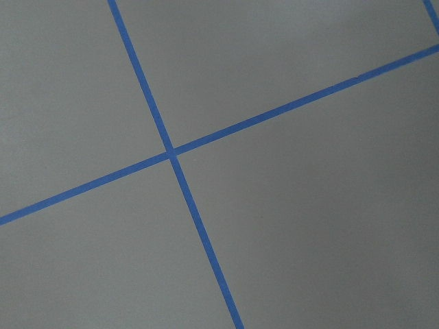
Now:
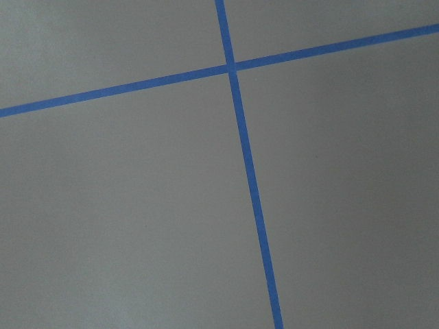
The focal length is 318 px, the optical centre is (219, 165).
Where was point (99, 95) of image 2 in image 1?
[55, 200]
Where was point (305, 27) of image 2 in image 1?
[229, 107]
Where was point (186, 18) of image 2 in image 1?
[123, 117]
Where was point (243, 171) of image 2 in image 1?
[200, 244]
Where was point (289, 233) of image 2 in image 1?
[253, 292]
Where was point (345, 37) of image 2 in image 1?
[265, 109]
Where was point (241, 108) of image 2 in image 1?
[187, 187]
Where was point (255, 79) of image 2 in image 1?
[195, 160]
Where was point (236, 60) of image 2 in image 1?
[174, 146]
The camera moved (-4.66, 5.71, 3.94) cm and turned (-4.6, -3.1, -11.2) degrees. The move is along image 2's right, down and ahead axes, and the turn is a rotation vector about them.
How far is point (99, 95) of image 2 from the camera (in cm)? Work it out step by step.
In image 1: (55, 200)
Lens distortion: small
With the camera's turn undone = (55, 200) rotated by (4.6, 3.1, 11.2) degrees = (75, 144)
Disparity in y = 144 − 95 = 49 px
Pixels from centre = 144 − 165 = -21 px
Depth = (focal length × move down − pixels from centre × move ahead) / disparity = (318 × 5.71 − (-21) × 3.94) / 49 = (1815.78 − (-82.74)) / 49 = 1898.52 / 49 = 38.7 cm
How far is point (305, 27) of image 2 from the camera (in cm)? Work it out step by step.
In image 1: (229, 107)
Lens distortion: small
With the camera's turn undone = (229, 107) rotated by (4.6, 3.1, 11.2) degrees = (260, 85)
Disparity in y = 85 − 27 = 58 px
Pixels from centre = 85 − 165 = -80 px
Depth = (focal length × move down − pixels from centre × move ahead) / disparity = (318 × 5.71 − (-80) × 3.94) / 58 = (1815.78 − (-315.2)) / 58 = 2130.98 / 58 = 36.7 cm
